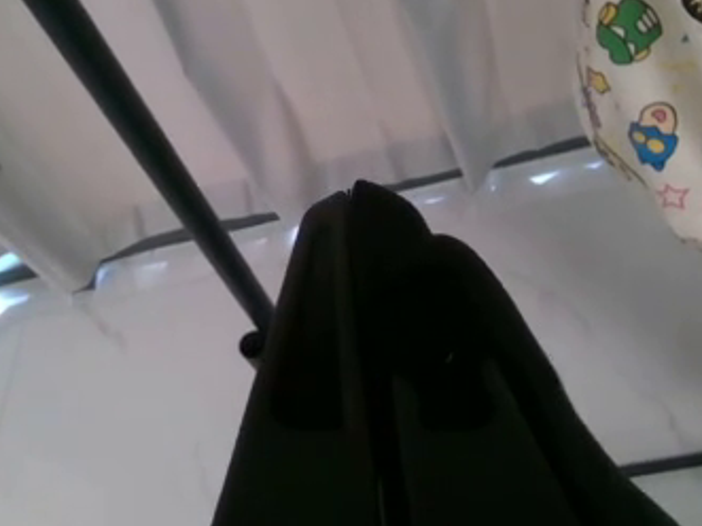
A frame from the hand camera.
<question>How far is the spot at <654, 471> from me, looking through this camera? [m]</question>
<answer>1.113 metres</answer>
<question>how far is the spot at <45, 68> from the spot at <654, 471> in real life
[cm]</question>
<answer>121.9 centimetres</answer>
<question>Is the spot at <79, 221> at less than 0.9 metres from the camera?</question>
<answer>nope</answer>
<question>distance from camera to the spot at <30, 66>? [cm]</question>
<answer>118.1 centimetres</answer>
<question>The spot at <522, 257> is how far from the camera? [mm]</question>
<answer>1379 millimetres</answer>
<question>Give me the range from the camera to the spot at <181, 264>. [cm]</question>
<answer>156.2 centimetres</answer>
